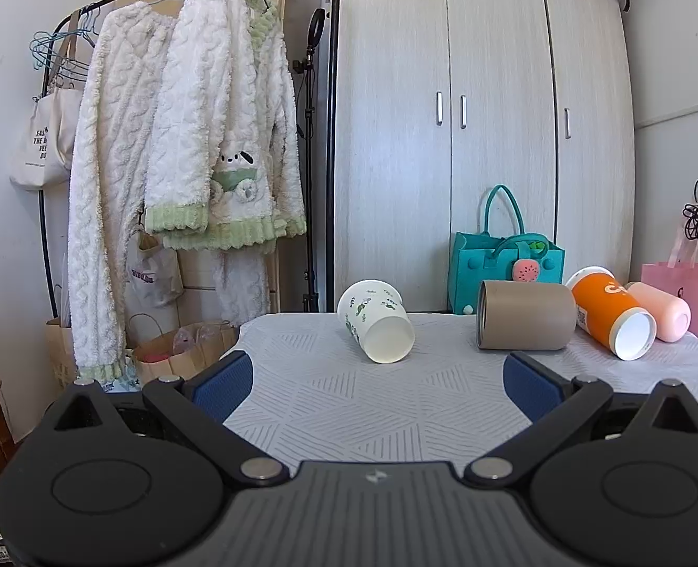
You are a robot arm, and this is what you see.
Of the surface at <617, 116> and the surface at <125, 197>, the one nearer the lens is the surface at <125, 197>.
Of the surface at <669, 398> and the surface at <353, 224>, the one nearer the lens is the surface at <669, 398>.
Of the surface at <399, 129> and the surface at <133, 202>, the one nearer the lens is the surface at <133, 202>.
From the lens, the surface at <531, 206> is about 1065 mm away.
